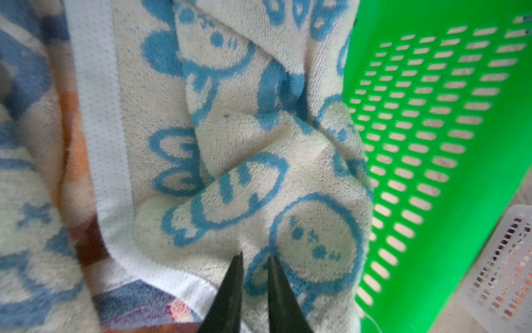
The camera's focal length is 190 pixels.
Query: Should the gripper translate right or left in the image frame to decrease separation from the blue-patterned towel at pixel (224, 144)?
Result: left
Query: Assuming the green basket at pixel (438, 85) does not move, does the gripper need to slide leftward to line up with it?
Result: No.
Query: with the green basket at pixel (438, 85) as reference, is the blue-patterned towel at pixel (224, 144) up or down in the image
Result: down
